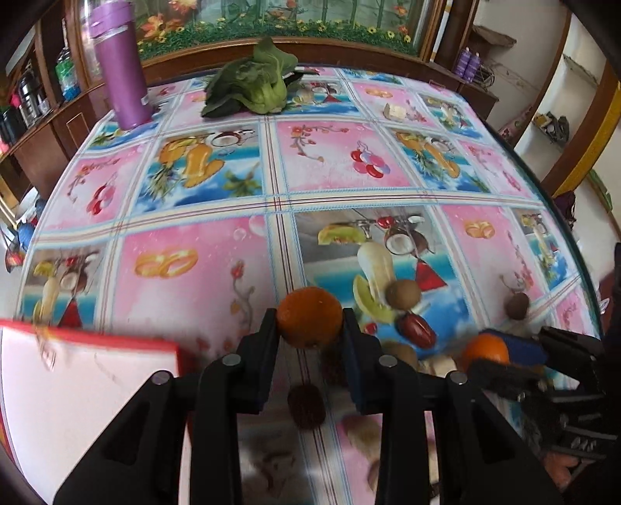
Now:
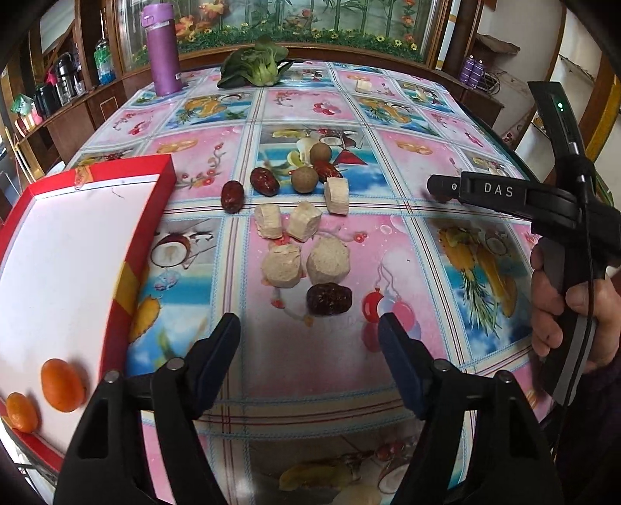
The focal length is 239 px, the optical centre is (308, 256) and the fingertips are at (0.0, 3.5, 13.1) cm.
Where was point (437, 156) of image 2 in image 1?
[499, 235]
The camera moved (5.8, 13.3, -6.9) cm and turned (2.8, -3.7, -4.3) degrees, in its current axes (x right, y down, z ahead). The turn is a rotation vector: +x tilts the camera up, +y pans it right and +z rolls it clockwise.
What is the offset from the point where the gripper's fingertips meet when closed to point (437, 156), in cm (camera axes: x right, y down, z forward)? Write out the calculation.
Same point in image 1: (499, 235)
Lens distortion: too large to triangulate
Depth by eye ≈ 25.8 cm
Right of the camera ≈ 16.9 cm
Down from the camera ≈ -13.0 cm
Offset = (right, down, depth) − fingertips = (16.9, -13.0, 25.8) − (0.0, 3.5, 13.1) = (16.9, -16.5, 12.7) cm
Would the fingertips close on that exact spot? no
